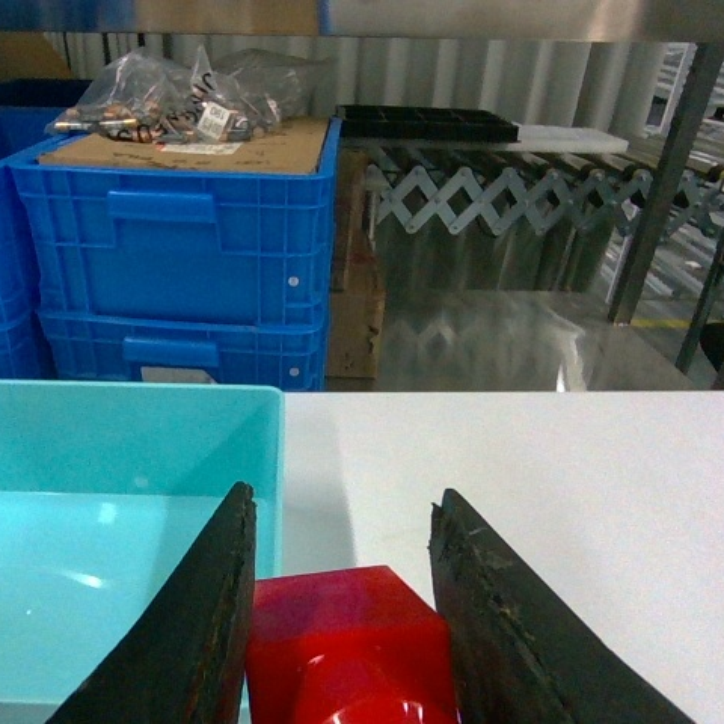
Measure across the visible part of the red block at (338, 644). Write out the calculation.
Real size ≈ 2.8 cm
Endpoints: (248, 644), (450, 644)
Apparent size = 450 - 248 = 202 px
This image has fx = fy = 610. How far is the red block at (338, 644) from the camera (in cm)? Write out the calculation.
Distance from the camera = focal length * real size / apparent size = 610 * 2.8 / 202 = 8.5 cm
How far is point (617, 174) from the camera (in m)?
1.467
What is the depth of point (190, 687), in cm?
6.3
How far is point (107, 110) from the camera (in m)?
0.758
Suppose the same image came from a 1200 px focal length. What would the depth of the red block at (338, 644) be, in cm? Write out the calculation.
Distance from the camera = focal length * real size / apparent size = 1200 * 2.8 / 202 = 16.6 cm
